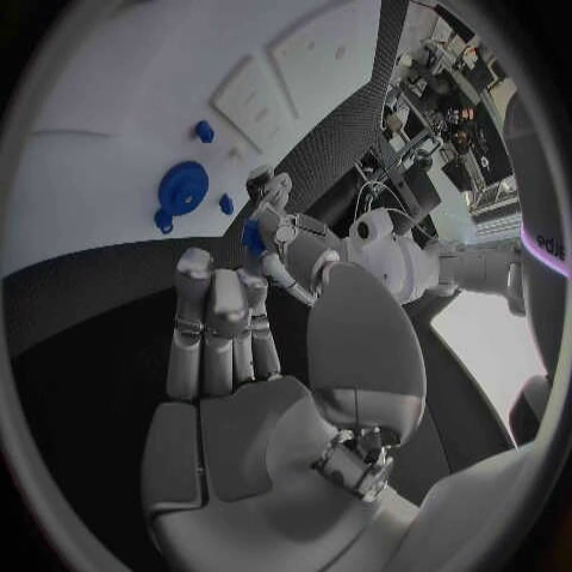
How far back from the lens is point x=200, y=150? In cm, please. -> 13.5 cm
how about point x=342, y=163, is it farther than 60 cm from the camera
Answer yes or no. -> no
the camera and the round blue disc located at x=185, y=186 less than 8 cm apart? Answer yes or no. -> no
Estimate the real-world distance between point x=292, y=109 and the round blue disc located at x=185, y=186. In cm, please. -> 15.1 cm
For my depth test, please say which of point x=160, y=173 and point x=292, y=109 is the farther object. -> point x=292, y=109
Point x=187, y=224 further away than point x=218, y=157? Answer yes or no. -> yes
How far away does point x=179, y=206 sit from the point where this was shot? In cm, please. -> 15.0 cm
